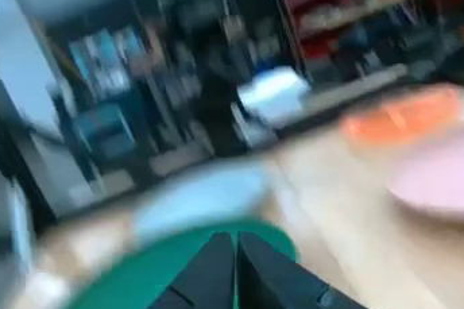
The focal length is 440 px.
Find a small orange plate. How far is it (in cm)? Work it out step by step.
Position in the image: (410, 116)
Endpoints: (349, 138), (458, 99)
Apparent size = sqrt((458 - 349)**2 + (138 - 99)**2) = 116 px
True size ~ 15.6 cm
Distance = focal length * true size / apparent size = 440 * 15.6 / 116 = 59.2 cm
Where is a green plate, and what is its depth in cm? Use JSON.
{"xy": [120, 294], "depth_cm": 44.8}
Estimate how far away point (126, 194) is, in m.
0.760
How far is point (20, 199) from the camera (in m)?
0.736
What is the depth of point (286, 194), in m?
0.554
